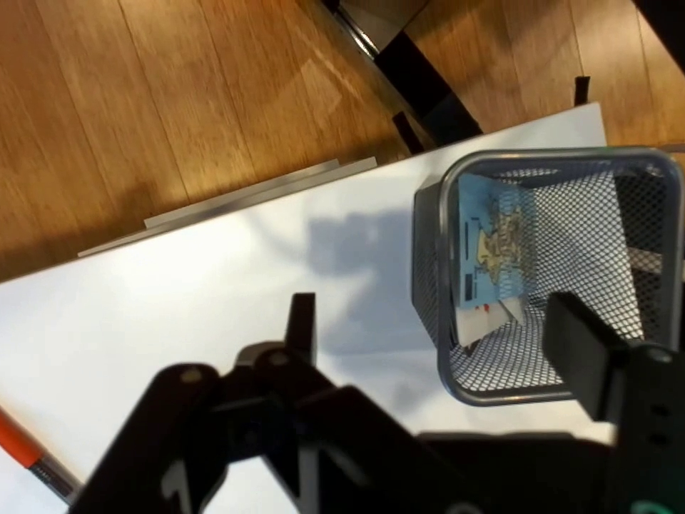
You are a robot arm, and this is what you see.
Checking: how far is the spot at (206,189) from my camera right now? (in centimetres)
100.9
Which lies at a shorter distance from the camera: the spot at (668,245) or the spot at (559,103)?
spot at (668,245)
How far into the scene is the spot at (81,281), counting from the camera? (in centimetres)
28.5
